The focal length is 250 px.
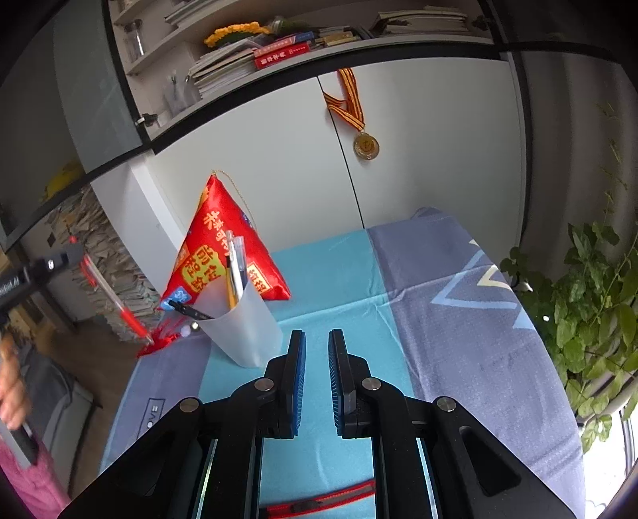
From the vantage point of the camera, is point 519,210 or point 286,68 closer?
point 286,68

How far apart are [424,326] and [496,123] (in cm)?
59.2

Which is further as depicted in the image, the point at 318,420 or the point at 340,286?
the point at 340,286

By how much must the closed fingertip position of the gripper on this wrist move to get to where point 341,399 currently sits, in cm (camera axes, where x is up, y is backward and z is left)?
(-0.3, 6.0, -0.7)

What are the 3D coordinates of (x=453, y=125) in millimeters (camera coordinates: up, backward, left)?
(358, -454, -335)

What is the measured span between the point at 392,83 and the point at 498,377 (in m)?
0.578

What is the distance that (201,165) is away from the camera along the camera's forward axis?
22.14 inches

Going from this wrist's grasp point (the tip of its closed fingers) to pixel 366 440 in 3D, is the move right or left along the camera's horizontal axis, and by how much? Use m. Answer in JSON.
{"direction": "right", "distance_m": 0.042}

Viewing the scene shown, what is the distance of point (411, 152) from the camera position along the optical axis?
515 millimetres

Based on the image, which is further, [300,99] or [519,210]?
[519,210]

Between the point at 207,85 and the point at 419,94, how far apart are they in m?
0.541

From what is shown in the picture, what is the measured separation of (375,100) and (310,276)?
16.74 inches

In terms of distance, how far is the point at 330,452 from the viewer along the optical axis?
17.3 centimetres

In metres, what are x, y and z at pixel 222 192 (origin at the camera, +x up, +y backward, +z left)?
(0.116, -0.325, 0.136)

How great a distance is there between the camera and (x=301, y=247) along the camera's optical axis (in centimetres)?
45.3

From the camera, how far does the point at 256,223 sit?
669 mm

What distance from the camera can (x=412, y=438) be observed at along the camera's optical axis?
50mm

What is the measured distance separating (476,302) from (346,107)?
0.478 metres

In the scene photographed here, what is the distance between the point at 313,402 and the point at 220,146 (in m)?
0.595

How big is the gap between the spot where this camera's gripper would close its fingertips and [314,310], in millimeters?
187

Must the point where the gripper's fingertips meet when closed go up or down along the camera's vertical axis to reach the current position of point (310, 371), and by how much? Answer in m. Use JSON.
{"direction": "down", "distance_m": 0.069}

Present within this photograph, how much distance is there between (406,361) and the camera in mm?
221

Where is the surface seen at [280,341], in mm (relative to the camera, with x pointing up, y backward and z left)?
(-83, -286, 44)

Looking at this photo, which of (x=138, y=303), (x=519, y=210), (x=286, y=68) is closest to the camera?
(x=286, y=68)

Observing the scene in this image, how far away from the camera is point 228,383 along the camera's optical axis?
264 millimetres

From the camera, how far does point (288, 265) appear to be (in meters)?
0.419

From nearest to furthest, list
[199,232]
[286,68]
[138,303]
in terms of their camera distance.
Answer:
[199,232] → [286,68] → [138,303]
